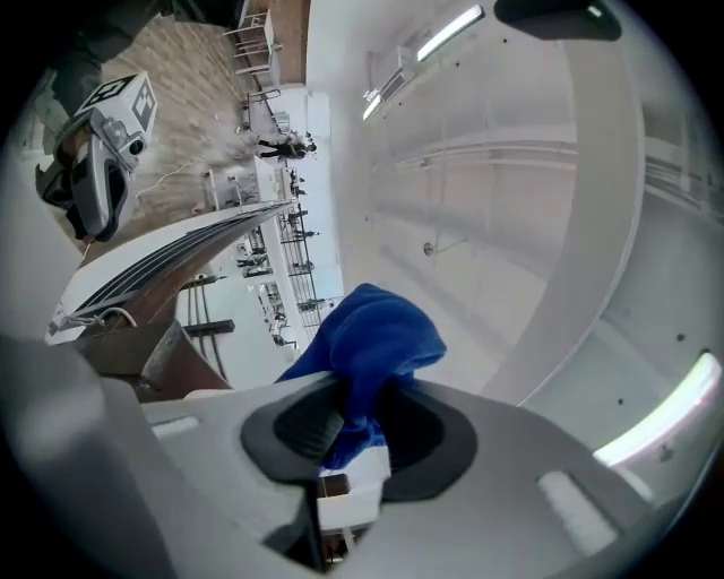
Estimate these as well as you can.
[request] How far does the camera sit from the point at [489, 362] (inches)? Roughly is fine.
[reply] 88in.
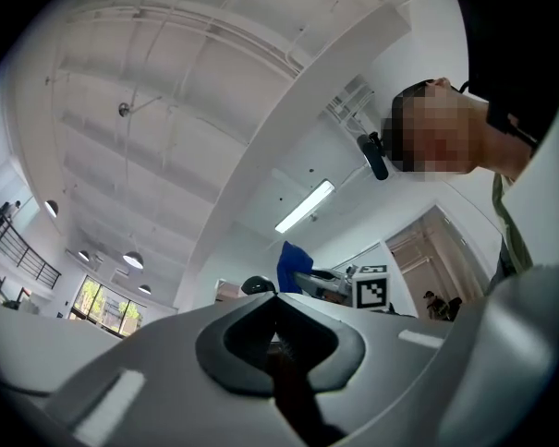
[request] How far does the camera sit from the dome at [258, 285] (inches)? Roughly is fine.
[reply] 8in.
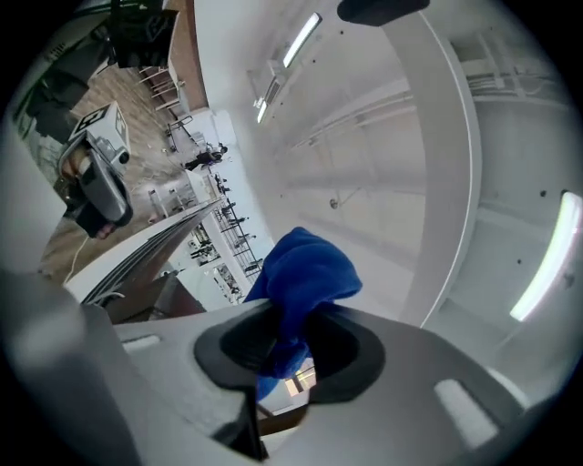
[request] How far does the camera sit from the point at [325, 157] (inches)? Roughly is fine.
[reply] 114in.
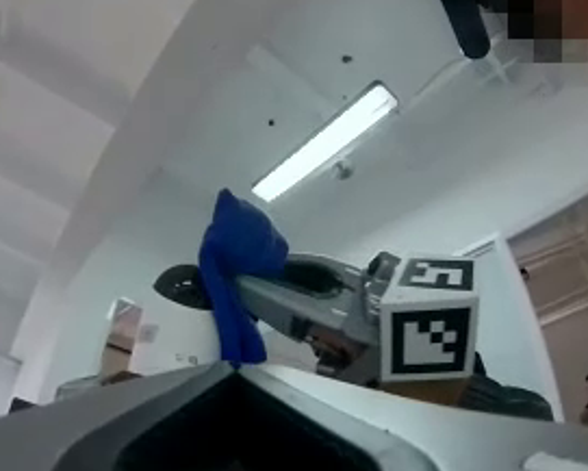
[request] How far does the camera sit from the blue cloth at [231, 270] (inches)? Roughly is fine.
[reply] 11in.
